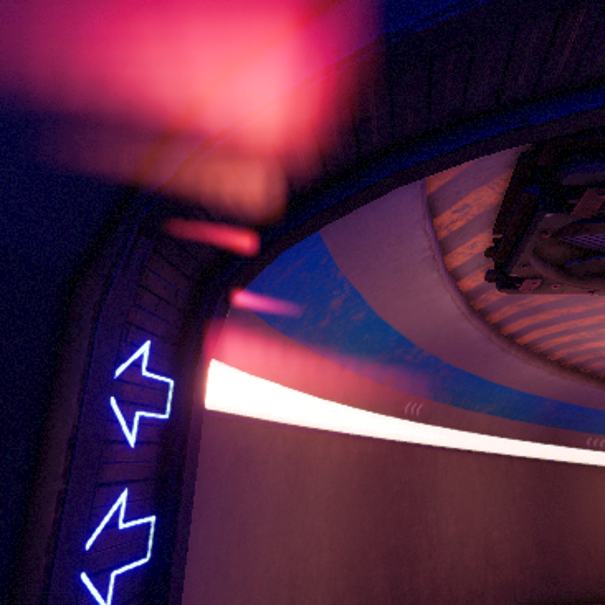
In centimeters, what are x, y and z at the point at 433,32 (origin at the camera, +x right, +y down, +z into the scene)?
(100, -211, 414)

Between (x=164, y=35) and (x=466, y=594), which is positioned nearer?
(x=164, y=35)

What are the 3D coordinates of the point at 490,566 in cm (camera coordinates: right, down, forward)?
(753, 1078, 2350)

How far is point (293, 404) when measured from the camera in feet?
41.9

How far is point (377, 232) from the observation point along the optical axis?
334 inches

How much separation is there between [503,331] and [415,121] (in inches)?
554

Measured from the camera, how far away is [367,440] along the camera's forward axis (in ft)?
53.7

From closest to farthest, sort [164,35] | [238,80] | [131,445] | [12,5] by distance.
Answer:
1. [12,5]
2. [164,35]
3. [238,80]
4. [131,445]

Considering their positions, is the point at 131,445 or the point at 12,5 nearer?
the point at 12,5

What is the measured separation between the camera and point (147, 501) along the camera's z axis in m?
5.34

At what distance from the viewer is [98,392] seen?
396 cm

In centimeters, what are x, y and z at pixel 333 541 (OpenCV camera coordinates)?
(68, 601, 1394)

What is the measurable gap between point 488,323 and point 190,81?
48.6ft

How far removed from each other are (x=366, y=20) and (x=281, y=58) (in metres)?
0.72

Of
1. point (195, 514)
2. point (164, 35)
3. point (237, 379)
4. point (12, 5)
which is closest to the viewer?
point (12, 5)

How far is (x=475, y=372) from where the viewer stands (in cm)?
2014

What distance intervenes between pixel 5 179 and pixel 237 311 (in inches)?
187

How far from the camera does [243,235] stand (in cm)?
612

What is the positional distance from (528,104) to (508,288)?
6.10 m

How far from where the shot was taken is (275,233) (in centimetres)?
616

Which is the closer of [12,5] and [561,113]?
[12,5]

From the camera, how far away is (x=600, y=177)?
685cm

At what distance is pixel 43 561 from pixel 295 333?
22.5ft
